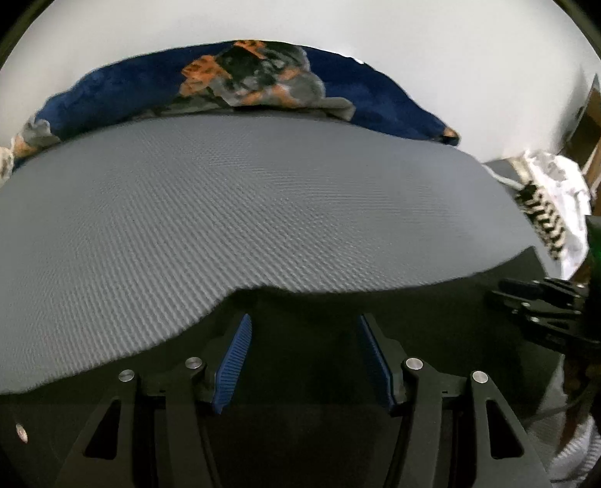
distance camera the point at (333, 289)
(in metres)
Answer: 0.17m
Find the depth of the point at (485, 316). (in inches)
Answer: 6in
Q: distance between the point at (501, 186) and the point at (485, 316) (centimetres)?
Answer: 56cm
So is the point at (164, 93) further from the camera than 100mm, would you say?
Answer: yes
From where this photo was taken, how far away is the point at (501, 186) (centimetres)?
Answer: 48cm
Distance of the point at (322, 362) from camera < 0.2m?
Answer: yes
